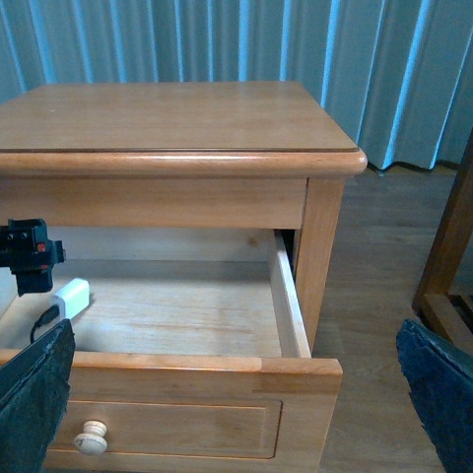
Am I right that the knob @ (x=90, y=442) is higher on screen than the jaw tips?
No.
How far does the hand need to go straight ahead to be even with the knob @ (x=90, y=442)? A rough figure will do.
10 cm along the approach axis.
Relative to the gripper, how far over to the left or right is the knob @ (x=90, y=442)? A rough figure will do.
Around 9 cm to the left.
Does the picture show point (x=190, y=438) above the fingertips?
No.
